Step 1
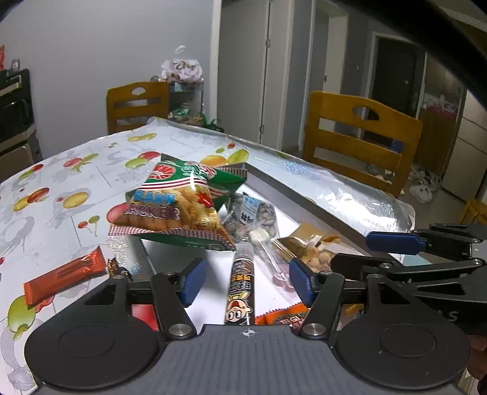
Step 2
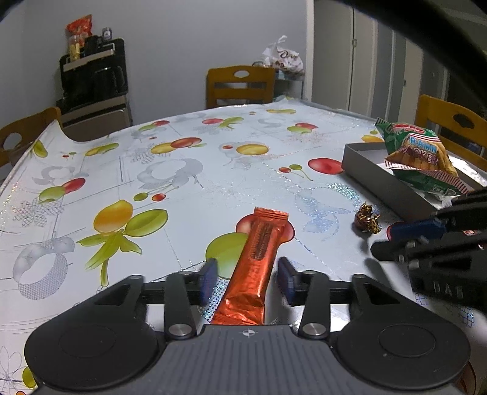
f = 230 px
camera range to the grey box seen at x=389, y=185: 0.22 m.
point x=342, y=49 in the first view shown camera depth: 2.49 m.
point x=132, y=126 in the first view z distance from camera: 1.23 m.
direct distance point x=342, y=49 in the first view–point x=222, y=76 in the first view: 1.78 m.
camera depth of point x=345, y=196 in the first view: 0.33 m.
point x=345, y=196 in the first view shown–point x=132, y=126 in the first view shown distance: 1.35 m.
